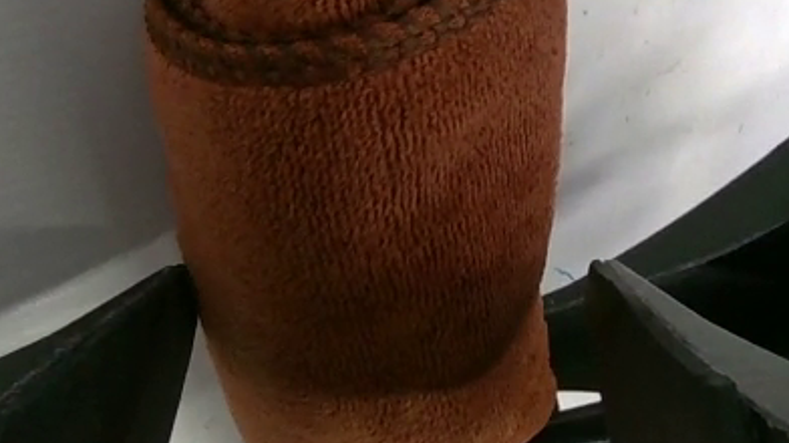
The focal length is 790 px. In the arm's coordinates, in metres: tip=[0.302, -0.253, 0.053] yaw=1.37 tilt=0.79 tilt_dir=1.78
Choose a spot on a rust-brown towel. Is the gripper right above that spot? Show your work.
Rust-brown towel: at (363, 196)
Going straight down, the gripper lands at: (392, 270)
Error right in the image ~ -0.017 m
Error up in the image ~ 0.033 m
Image right, in the arm's axes = (cos(yaw), sin(yaw)) = (cos(1.37), sin(1.37)) = (0.199, 0.980)
Image up, in the arm's axes = (-sin(yaw), cos(yaw)) = (-0.980, 0.199)
Move = error right * image right + error up * image up = -0.017 * (0.199, 0.980) + 0.033 * (-0.980, 0.199) = (-0.036, -0.010) m
Target = tip + move = (0.302, -0.253) + (-0.036, -0.010) = (0.266, -0.263) m
Distance to move = sqrt((-0.036)**2 + (-0.010)**2) = 0.037 m
Lined up (within 0.02 m)? 0.037 >= 0.02, so no
